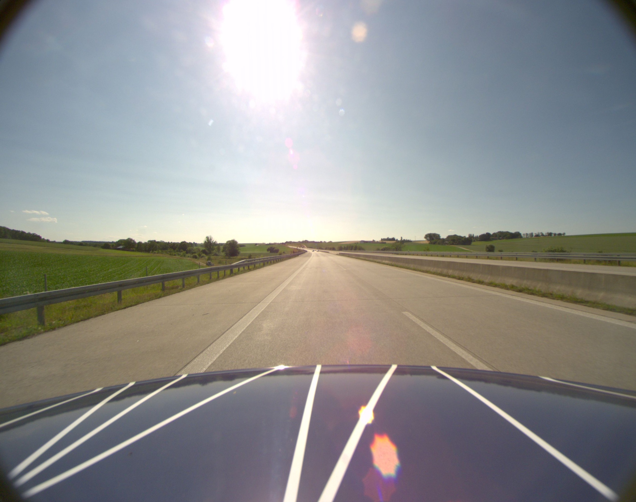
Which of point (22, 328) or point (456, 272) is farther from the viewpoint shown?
point (456, 272)

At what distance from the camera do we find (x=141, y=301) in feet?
27.1

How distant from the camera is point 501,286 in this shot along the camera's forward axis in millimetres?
8142

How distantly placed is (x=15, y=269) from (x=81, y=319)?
4106 inches

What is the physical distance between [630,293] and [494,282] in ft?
12.1

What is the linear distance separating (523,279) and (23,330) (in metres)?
14.2

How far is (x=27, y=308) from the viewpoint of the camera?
4.86m

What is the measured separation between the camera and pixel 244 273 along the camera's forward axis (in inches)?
679

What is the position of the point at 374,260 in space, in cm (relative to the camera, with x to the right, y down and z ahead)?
(673, 83, 2726)

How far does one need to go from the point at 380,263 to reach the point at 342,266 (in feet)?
14.7

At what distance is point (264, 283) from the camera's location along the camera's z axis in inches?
463

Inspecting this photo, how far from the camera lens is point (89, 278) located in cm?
5355

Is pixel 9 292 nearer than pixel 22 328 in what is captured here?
No

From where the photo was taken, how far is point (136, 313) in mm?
6546

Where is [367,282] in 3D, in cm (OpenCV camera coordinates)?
(242, 143, 1113)

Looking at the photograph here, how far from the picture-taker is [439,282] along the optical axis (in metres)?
10.3

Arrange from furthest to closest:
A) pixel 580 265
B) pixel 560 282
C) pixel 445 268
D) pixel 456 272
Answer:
pixel 580 265
pixel 445 268
pixel 456 272
pixel 560 282

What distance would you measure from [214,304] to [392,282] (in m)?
7.76

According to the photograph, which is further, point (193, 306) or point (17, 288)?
point (17, 288)

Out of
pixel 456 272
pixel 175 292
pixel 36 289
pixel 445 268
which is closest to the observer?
pixel 175 292

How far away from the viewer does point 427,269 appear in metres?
14.0

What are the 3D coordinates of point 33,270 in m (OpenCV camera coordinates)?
(-84.29, 4.99, 65.96)

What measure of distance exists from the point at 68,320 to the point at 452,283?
43.8ft
